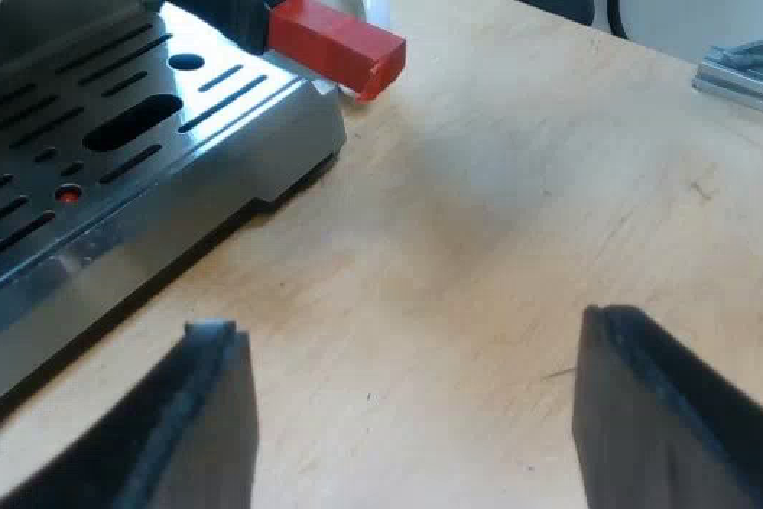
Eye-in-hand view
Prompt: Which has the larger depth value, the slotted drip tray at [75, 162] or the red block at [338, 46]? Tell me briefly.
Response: the slotted drip tray

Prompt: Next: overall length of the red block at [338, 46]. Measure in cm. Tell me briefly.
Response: I make the red block at [338, 46] about 4.9cm.

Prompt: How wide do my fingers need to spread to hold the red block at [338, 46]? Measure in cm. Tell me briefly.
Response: 2.3cm wide.

